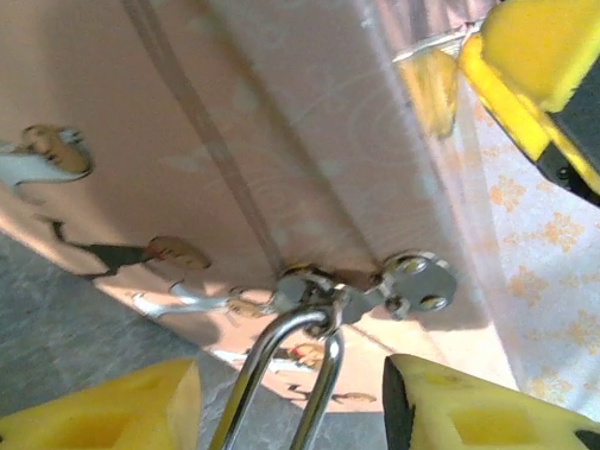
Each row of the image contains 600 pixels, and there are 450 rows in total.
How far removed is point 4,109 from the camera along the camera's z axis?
0.217 feet

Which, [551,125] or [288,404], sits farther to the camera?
[288,404]

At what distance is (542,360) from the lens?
0.665 meters

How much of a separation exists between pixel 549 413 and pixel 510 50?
0.349 ft

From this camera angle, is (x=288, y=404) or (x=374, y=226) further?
(x=288, y=404)

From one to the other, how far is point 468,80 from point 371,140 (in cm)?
18.0

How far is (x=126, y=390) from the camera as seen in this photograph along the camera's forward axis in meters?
0.077

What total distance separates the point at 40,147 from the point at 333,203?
4.7cm

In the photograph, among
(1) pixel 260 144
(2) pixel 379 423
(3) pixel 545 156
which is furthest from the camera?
(2) pixel 379 423

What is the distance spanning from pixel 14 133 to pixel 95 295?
5.3 cm

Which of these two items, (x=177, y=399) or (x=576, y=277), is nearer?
(x=177, y=399)

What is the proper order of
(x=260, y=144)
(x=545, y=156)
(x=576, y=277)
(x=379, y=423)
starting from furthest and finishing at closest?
(x=576, y=277) → (x=379, y=423) → (x=545, y=156) → (x=260, y=144)

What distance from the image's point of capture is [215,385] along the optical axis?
0.148 m

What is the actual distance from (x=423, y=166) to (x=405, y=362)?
0.129 feet

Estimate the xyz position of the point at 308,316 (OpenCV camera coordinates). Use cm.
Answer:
(0.1, 1.7, 8.6)

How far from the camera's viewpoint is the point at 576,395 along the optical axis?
641 mm

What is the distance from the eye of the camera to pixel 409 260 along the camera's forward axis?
0.079 meters

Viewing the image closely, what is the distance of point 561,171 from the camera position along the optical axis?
0.216m

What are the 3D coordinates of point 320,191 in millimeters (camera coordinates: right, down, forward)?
(3, -5, 71)

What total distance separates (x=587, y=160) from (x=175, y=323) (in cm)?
12.1

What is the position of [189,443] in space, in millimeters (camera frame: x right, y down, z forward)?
(-20, 40, 86)

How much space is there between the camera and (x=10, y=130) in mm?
69

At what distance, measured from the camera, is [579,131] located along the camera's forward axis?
0.411 feet
